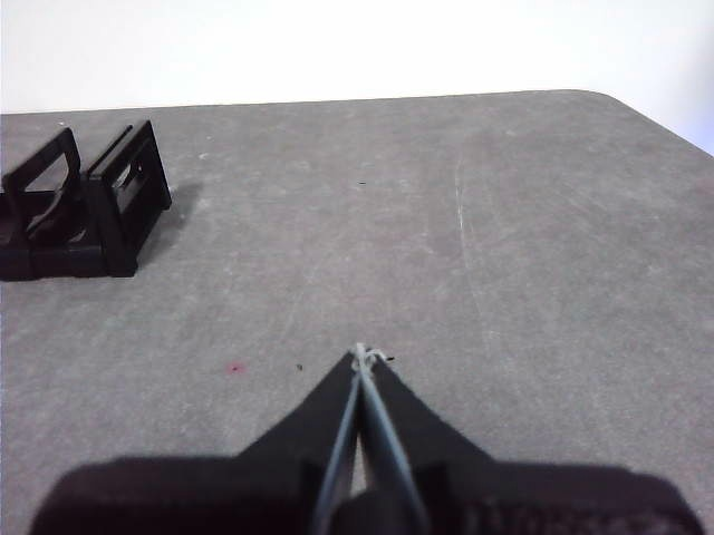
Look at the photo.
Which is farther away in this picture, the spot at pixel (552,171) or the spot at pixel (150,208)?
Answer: spot at pixel (552,171)
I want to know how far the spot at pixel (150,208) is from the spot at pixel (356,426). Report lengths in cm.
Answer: 36.3
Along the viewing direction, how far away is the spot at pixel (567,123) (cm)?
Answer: 62.6
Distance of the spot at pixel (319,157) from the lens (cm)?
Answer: 54.7
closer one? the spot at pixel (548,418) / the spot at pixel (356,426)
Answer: spot at pixel (356,426)
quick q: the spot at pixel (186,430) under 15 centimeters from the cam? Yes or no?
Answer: no
